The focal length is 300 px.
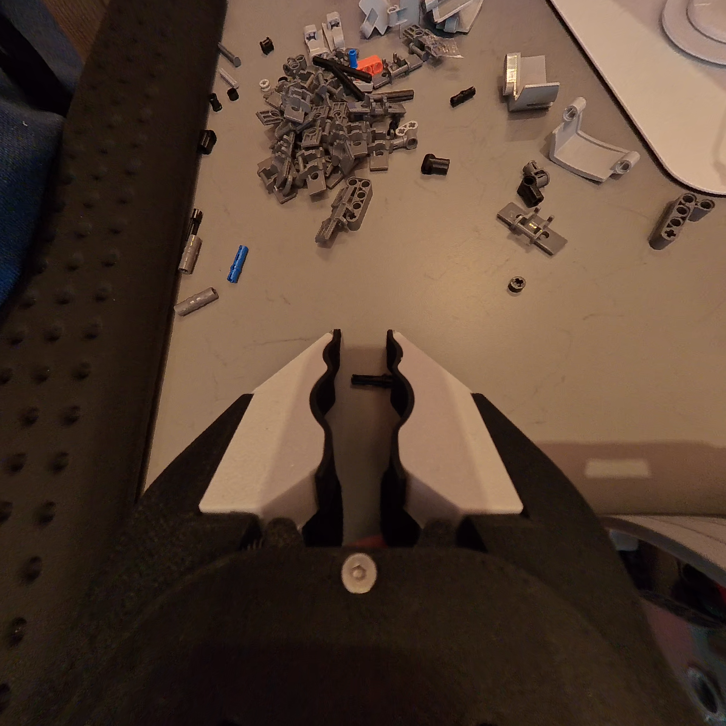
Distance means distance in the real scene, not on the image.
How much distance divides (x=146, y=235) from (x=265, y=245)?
6.7cm

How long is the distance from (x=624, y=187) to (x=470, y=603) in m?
0.222

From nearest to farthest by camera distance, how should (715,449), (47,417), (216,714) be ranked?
(216,714), (715,449), (47,417)

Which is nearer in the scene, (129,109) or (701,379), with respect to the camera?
(701,379)

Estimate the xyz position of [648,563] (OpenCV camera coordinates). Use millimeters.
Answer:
(86, 61, 92)

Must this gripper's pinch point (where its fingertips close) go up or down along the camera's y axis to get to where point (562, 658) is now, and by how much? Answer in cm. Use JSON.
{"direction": "down", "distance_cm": 5.5}

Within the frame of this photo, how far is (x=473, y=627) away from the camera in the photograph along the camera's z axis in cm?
4.4

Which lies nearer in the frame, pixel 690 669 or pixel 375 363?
pixel 690 669

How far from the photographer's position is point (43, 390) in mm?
154

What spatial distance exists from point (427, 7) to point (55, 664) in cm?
40.2

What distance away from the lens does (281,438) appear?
7.8 cm

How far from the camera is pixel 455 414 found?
0.285 ft

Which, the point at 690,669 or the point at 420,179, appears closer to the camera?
the point at 690,669

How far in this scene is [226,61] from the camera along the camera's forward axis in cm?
24.3

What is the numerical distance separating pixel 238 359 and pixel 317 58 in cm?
21.8

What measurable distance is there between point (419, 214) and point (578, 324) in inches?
4.15

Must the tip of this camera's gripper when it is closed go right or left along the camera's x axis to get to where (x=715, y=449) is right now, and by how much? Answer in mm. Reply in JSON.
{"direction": "right", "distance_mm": 149}

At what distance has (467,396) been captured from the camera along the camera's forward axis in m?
0.094

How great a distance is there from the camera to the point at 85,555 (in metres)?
0.132

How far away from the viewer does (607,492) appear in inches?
5.11

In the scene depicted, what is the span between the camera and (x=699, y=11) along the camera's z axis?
18.2cm

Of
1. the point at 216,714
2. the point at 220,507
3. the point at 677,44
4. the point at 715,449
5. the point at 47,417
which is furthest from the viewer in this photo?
the point at 677,44

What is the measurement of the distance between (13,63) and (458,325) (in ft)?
1.087

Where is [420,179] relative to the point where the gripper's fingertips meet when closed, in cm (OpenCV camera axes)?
(3.5, -9.8, 3.6)

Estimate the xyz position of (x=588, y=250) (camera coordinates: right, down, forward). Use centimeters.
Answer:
(11.9, -5.9, 16.1)

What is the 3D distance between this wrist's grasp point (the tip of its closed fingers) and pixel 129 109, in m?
0.230

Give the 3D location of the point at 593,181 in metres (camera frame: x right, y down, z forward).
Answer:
(0.131, -0.103, 0.172)
